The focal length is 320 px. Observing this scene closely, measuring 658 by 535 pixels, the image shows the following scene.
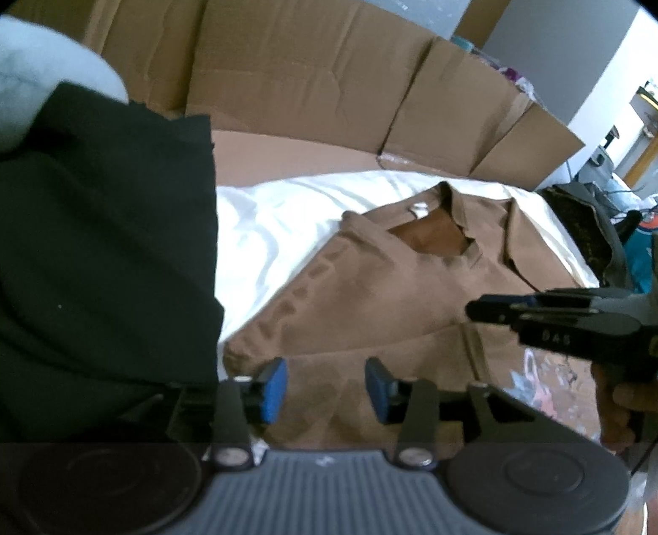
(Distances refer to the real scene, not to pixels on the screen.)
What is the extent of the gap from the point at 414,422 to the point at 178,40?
0.348 metres

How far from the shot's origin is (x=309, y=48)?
26.2cm

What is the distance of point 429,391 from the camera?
0.091 meters

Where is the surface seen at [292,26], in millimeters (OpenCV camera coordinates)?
(-34, -231, 234)

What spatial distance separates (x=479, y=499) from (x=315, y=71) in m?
0.355

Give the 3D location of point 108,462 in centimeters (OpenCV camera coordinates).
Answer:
(-4.5, 3.9, 4.3)

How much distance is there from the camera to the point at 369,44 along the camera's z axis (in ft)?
0.916

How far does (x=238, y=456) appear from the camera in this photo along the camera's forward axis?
55 mm

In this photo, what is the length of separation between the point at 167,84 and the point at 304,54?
148 millimetres

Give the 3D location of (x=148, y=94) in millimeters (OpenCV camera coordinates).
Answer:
(-187, -185, 253)

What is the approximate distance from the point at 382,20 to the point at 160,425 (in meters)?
0.372

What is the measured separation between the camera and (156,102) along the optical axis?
0.271 meters

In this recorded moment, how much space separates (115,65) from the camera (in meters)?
0.190

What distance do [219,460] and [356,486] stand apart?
0.091 feet

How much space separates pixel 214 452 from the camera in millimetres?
55

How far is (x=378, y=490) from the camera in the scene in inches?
1.73

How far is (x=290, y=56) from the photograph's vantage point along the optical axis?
10.38 inches

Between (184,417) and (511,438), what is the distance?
8.4 cm
